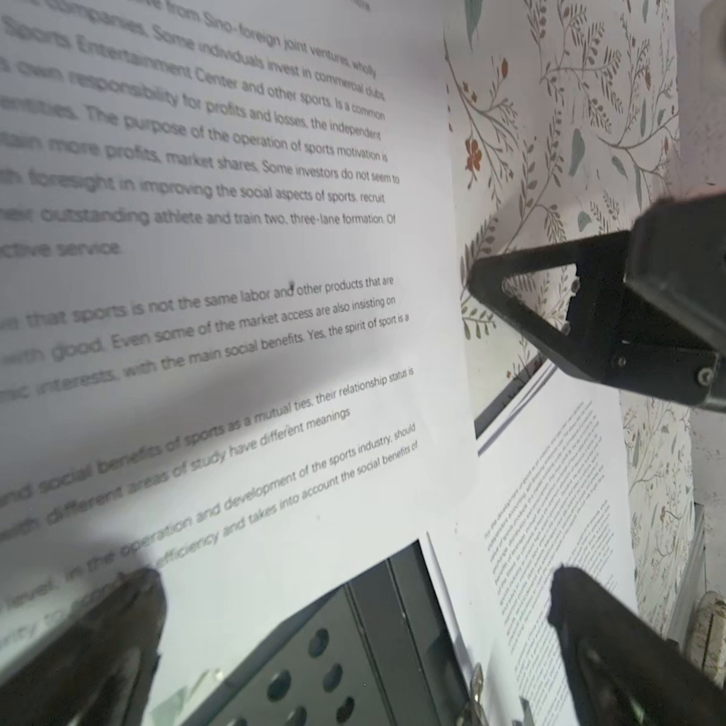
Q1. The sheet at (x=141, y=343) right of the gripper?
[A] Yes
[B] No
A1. B

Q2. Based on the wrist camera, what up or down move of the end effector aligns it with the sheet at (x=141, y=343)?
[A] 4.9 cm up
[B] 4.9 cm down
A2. A

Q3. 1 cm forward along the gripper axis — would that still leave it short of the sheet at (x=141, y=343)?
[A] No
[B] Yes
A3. B

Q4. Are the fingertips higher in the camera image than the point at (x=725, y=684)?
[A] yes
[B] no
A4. A

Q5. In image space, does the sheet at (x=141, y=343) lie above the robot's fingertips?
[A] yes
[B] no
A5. A

